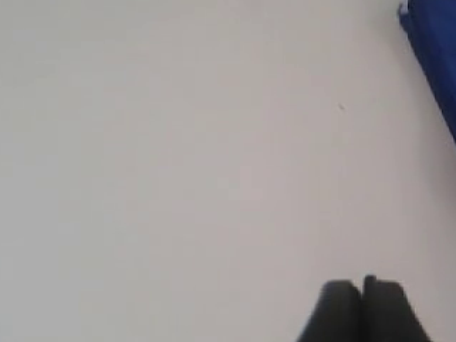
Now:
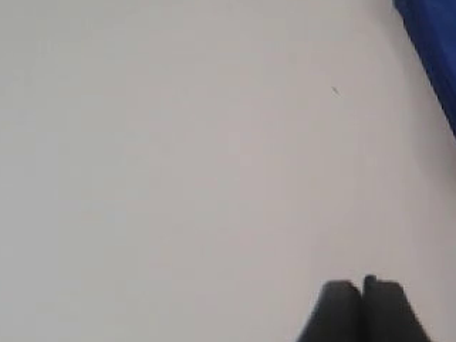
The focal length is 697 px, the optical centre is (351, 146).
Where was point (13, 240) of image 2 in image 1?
[23, 251]
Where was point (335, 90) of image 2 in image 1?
[342, 105]
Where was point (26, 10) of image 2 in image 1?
[39, 25]
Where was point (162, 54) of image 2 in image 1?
[172, 69]
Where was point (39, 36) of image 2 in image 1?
[51, 50]
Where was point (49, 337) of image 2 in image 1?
out of view
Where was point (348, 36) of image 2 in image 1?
[355, 52]
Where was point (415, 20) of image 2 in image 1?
[421, 37]
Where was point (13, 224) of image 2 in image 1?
[23, 236]
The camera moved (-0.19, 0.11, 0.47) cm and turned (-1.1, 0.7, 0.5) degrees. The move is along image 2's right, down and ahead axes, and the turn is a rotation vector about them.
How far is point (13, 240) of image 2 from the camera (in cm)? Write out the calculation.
In image 1: (23, 251)
Lens distortion: small
Without the rotation = (23, 251) rotated by (1.1, -0.7, -0.5) degrees = (14, 241)
Parallax in x = 14 - 13 = 1 px, too small to triangulate
Depth ~ 35.8 cm
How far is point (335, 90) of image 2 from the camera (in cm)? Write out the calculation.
In image 1: (342, 105)
Lens distortion: small
Without the rotation = (342, 105) rotated by (1.1, -0.7, -0.5) degrees = (333, 92)
Parallax in x = 333 - 335 = -2 px, too small to triangulate
Depth ~ 42.0 cm
